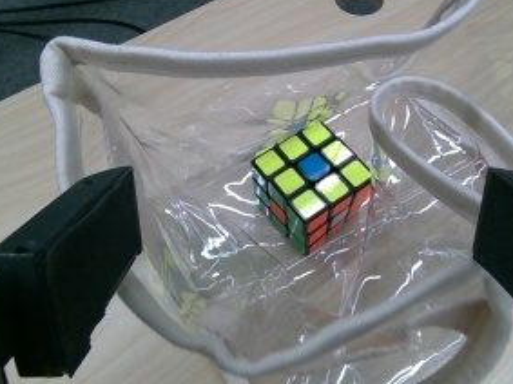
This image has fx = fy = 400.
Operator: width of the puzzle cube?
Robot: 3 inches
